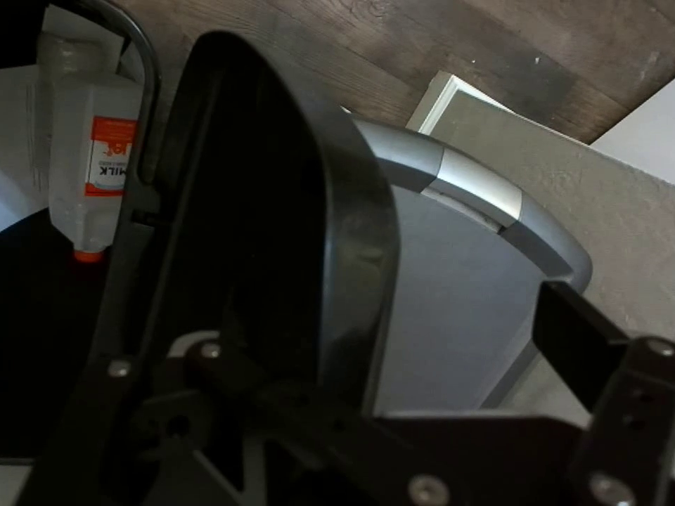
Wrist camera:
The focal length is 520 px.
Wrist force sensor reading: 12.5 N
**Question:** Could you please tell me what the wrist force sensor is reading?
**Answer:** The wrist force sensor is reading 12.5 N.

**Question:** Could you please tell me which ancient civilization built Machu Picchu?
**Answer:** The Inca

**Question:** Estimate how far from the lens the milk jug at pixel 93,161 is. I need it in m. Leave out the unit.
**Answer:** 0.63

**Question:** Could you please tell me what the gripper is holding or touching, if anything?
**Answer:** The gripper does not appear to be holding anything.

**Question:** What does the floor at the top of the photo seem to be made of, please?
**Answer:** Wood or wood-look planks

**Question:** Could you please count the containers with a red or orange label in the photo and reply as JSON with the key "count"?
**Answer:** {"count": 1}

